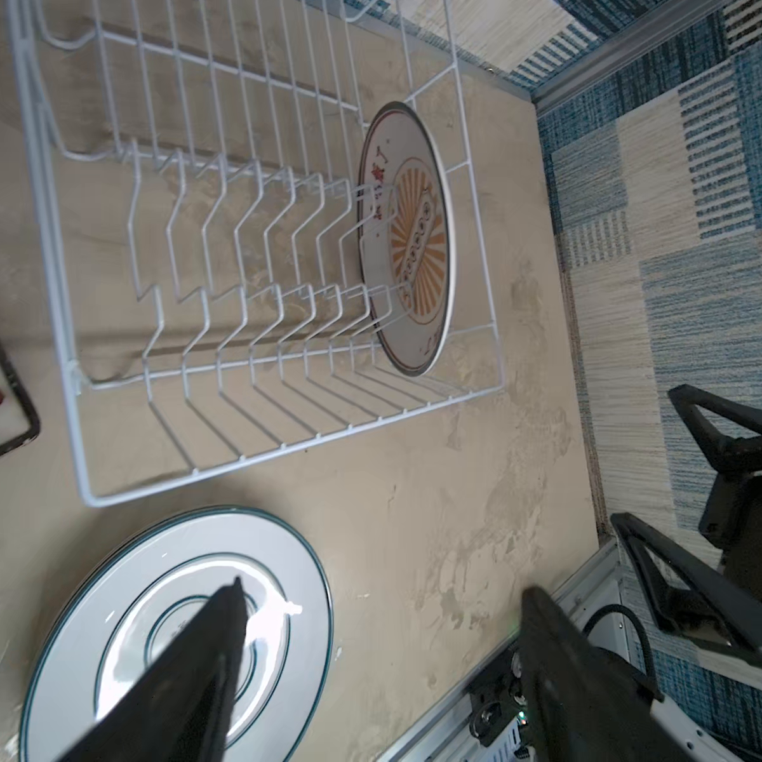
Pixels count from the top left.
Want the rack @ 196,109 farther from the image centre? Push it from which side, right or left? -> Right
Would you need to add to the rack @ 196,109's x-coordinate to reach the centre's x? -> Yes
